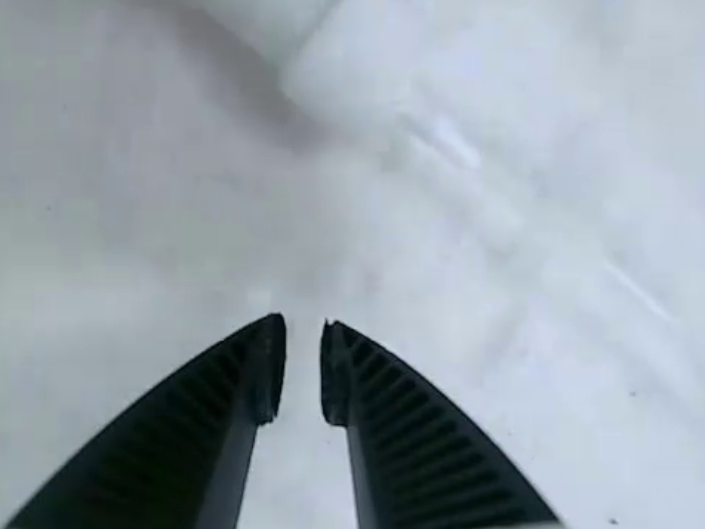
**Question:** Depth to pixel (505, 208), please. (Unit: mm) Roughly is fine. Number only.
**Answer:** 134

**Question:** Say the depth of pixel (495, 110). (Unit: mm) Roughly is fine. Number only.
**Answer:** 128

**Question:** What's nearer the camera in this picture, pixel (165, 70) or pixel (307, 480)?
**Answer:** pixel (165, 70)

**Question:** Compare the depth of pixel (695, 489) and pixel (77, 83); which is closer to the camera?
**Answer:** pixel (77, 83)

